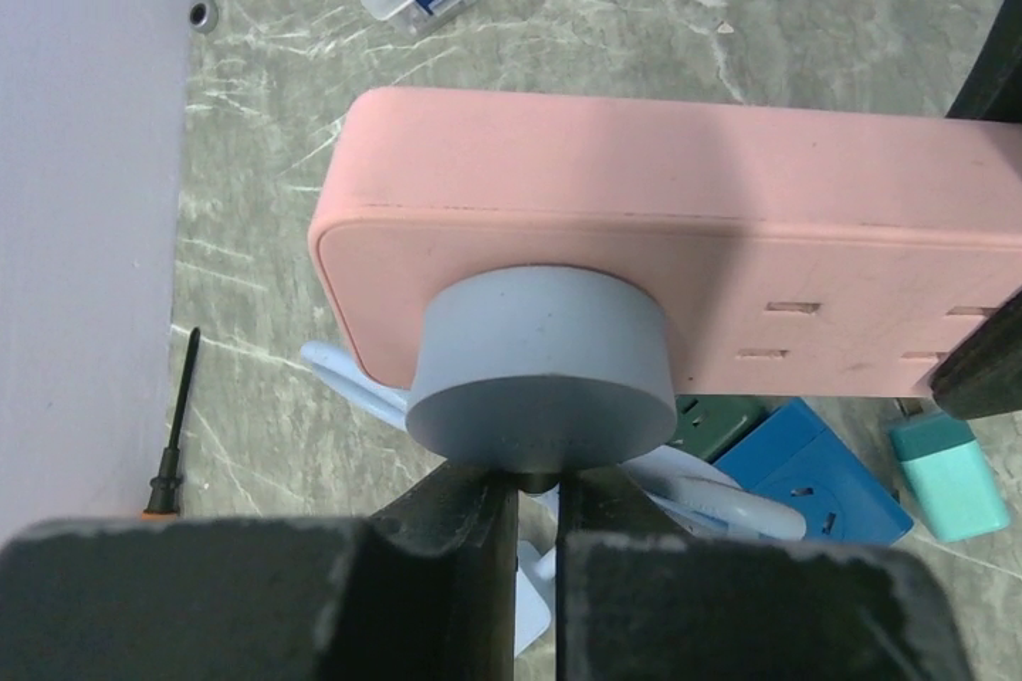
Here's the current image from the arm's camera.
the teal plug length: 0.05m
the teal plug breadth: 0.03m
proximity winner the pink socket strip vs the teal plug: the pink socket strip
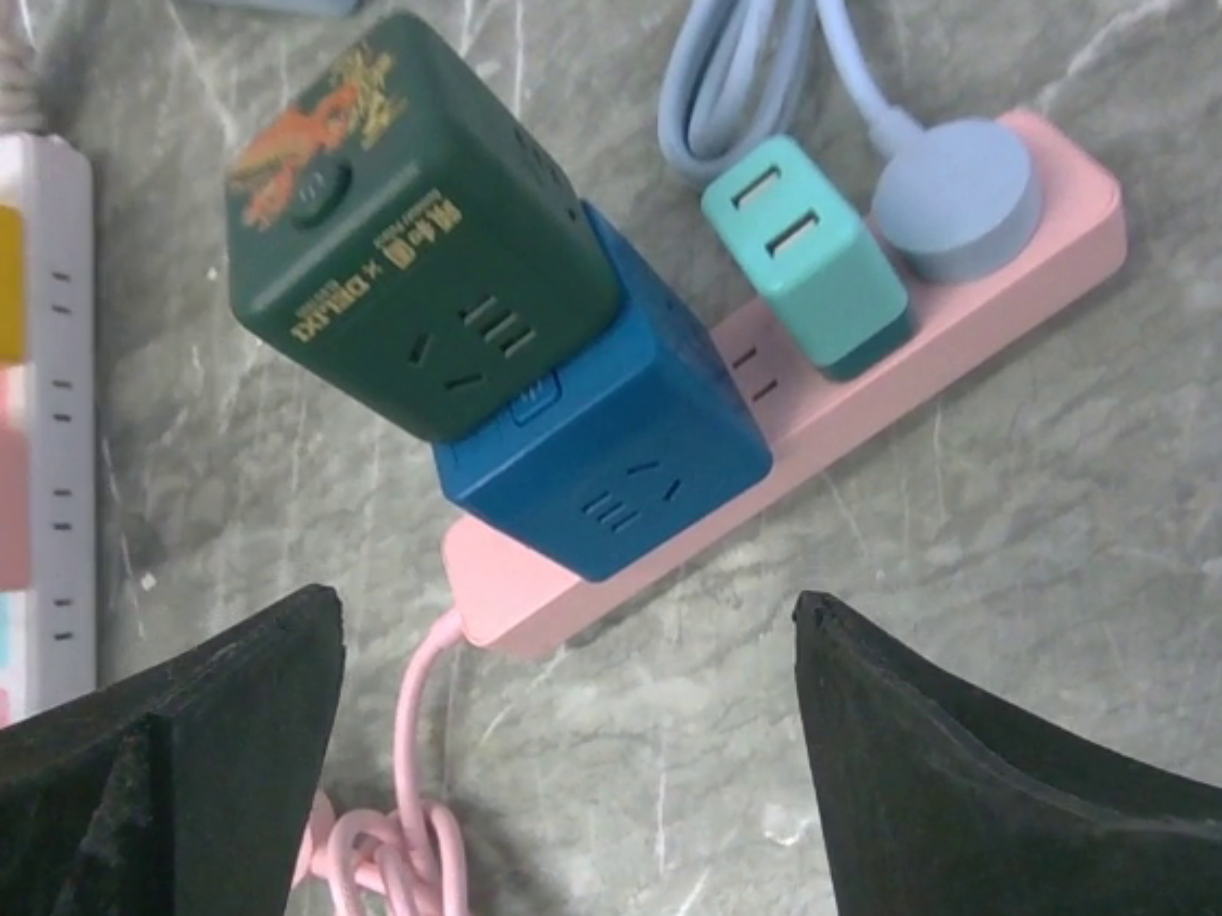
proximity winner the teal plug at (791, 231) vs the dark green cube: the dark green cube
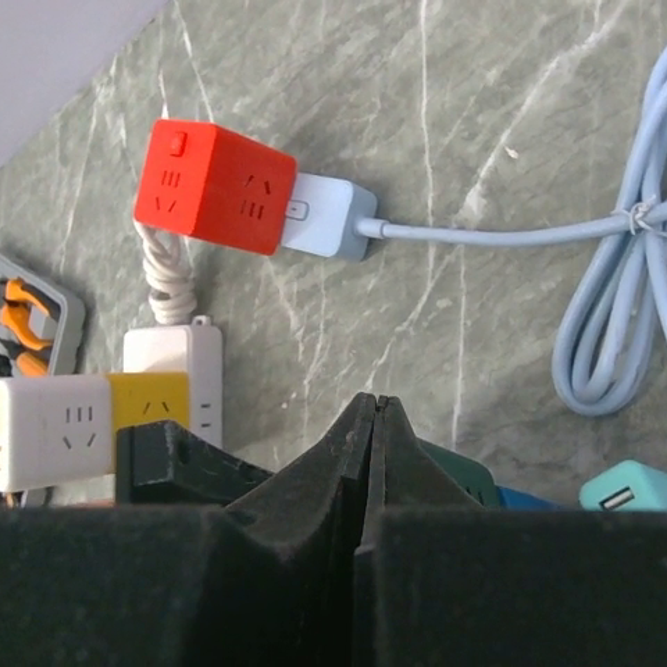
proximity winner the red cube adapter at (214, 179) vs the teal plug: the teal plug
